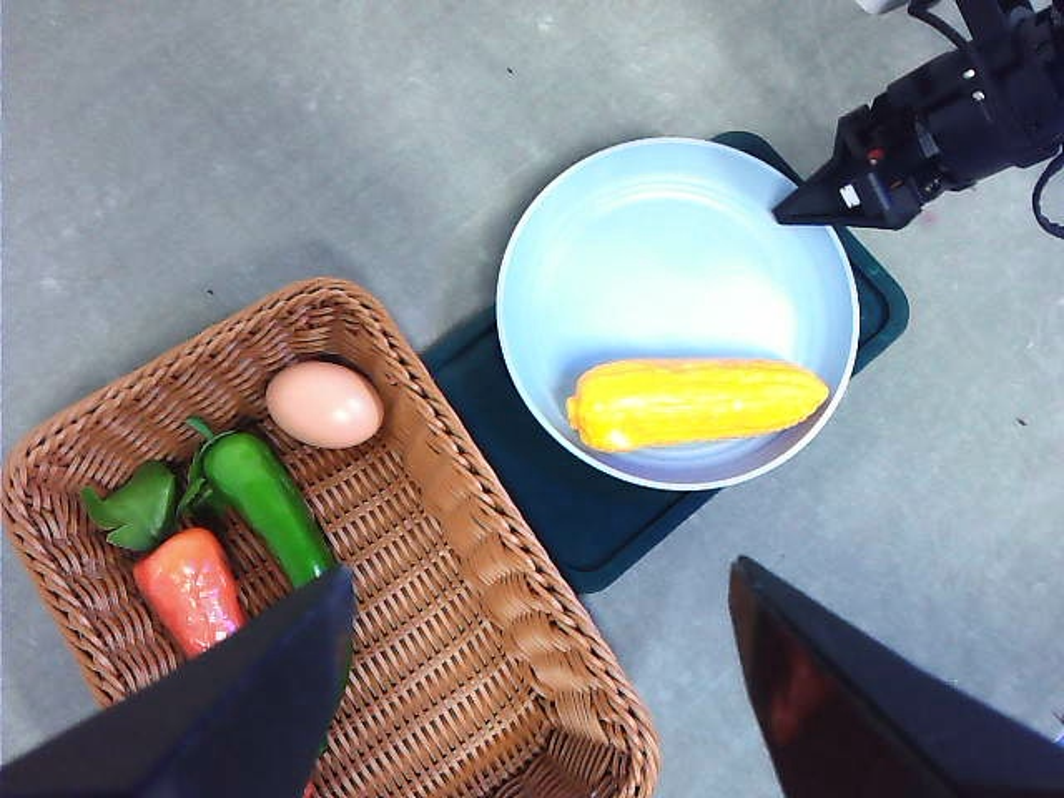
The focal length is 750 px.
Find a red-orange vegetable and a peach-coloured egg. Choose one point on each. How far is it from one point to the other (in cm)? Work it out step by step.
Red-orange vegetable: pixel (192, 589), depth ~ 35.8 cm
Peach-coloured egg: pixel (325, 404), depth ~ 37.9 cm
Offset in the image plane ~ 10.4 cm
Depth offset = 37.9 - 35.8 = 2.1 cm
Straight-line distance = sqrt(offset in the image plane**2 + depth offset**2) = sqrt(10.4**2 + 2.1**2) = 10.6 cm
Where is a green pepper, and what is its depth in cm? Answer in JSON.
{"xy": [275, 507], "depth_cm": 37.4}
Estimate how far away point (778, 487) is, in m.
0.433
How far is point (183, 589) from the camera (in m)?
0.357
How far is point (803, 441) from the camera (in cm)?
41.4
